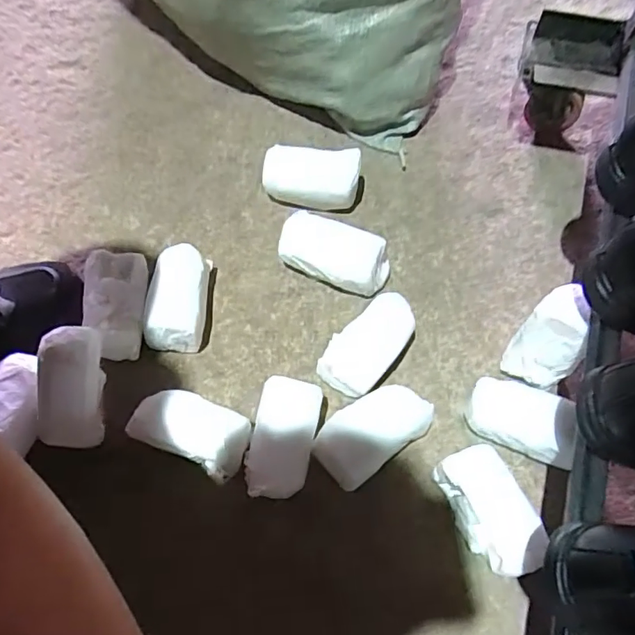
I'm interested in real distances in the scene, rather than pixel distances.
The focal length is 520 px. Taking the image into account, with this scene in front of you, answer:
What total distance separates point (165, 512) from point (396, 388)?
0.814ft

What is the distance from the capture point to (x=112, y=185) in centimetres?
67.4

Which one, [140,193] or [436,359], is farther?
[140,193]

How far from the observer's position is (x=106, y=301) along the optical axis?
0.55 metres

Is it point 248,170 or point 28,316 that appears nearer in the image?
point 28,316

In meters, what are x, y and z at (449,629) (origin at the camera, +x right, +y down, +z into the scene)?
(0.119, 0.280, 0.447)

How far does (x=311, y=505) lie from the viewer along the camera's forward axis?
47.6 cm

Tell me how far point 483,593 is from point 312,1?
0.62 m

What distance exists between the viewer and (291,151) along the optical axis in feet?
2.10

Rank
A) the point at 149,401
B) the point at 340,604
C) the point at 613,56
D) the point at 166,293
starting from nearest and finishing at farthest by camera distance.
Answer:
the point at 340,604, the point at 149,401, the point at 166,293, the point at 613,56

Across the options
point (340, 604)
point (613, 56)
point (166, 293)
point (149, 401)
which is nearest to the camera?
point (340, 604)

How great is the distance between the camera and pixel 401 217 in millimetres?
665

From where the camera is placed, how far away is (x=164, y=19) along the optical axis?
0.77 m

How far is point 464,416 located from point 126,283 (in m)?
0.38

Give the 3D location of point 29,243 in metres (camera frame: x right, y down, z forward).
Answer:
(-0.354, -0.089, 0.641)

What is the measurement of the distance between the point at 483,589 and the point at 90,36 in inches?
34.96

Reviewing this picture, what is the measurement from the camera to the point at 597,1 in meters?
0.92

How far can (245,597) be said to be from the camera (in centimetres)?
44.4

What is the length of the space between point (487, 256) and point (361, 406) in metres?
0.27

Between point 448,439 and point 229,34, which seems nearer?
point 448,439

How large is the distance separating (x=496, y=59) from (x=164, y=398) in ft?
2.30

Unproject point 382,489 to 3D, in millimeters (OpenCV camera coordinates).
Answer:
(63, 169, 495)

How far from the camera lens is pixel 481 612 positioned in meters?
0.45
